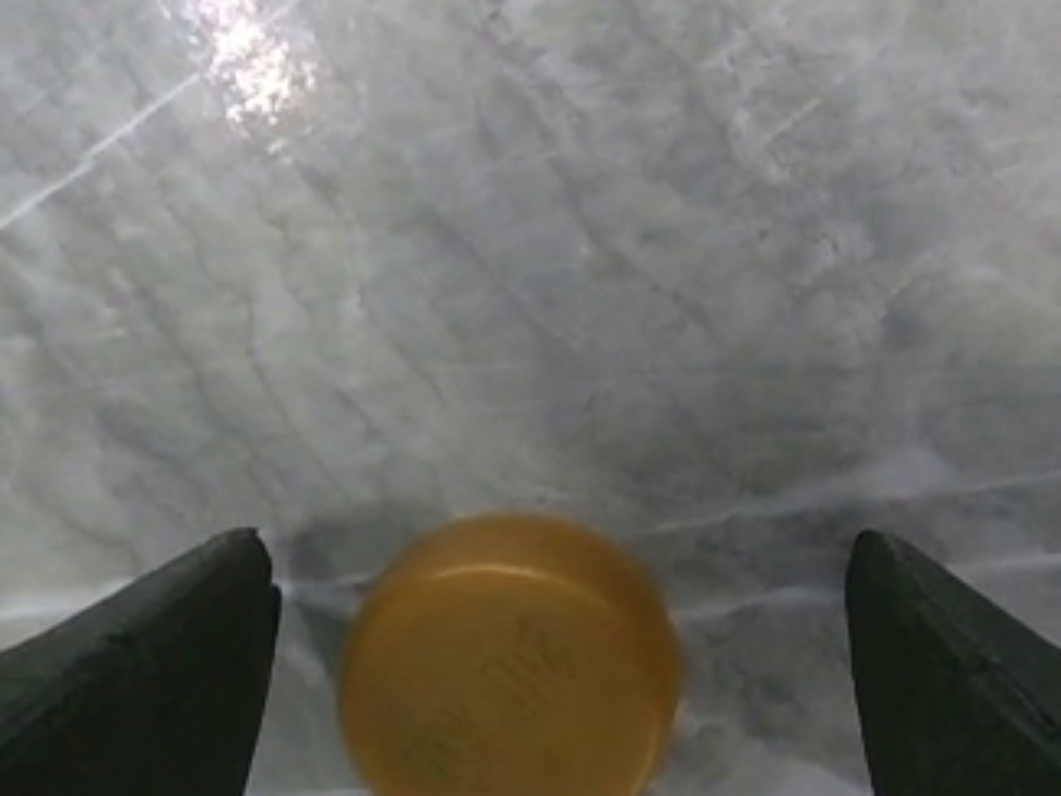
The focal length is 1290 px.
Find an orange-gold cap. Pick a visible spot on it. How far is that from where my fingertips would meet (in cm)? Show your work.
Where the fingertips would meet: pixel (554, 566), depth ≈ 14.9 cm
Orange-gold cap: pixel (509, 682), depth ≈ 14.7 cm
Ahead = object depth − fingertip depth = 14.7 − 14.9 = -0.2 cm
Right of the fingertips ≈ -0.5 cm
Down from the fingertips ≈ 1.3 cm
Total distance = √(ahead² + right² + down²) = √((-0.2)² + (-0.5)² + 1.3²) = 1.4 cm
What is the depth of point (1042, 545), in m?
0.149
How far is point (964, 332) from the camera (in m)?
0.144
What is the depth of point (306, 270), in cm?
15.0
